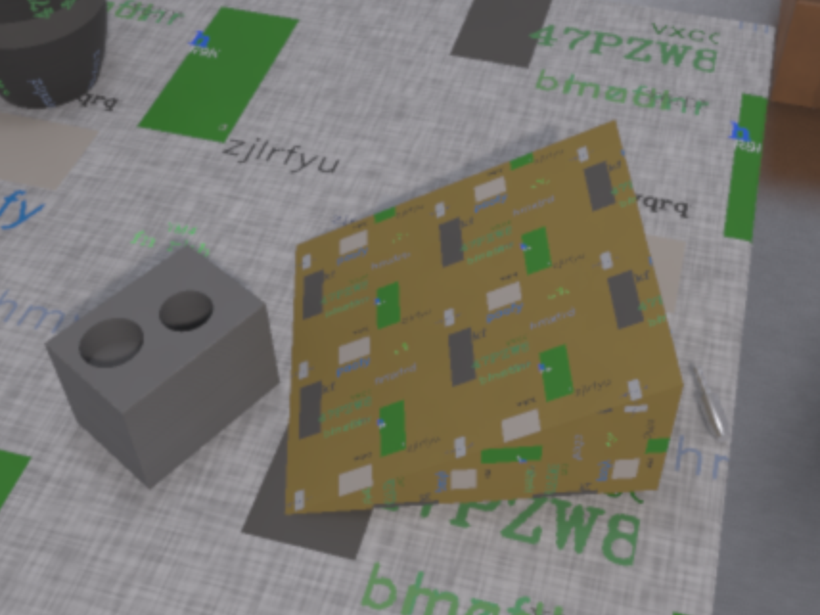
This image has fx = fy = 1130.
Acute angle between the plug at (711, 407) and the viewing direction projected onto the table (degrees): 6°
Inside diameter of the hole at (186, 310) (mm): 23 millimeters
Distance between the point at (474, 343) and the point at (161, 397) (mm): 134 millimeters
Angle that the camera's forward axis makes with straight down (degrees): 40°
